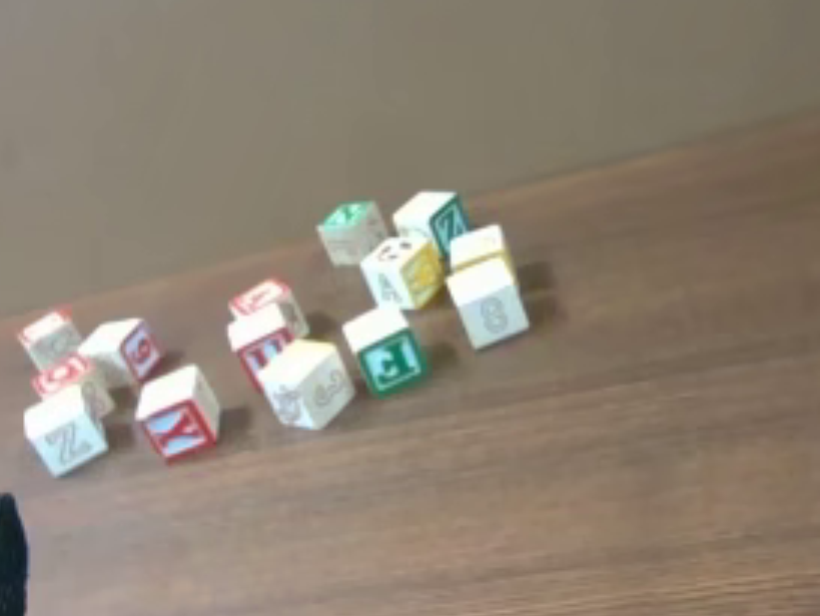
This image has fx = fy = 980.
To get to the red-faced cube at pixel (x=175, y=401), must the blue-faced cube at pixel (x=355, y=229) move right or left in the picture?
Left
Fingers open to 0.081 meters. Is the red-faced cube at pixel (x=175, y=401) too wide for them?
No
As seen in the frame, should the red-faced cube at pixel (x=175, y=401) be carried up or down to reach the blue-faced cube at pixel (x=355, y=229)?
Up
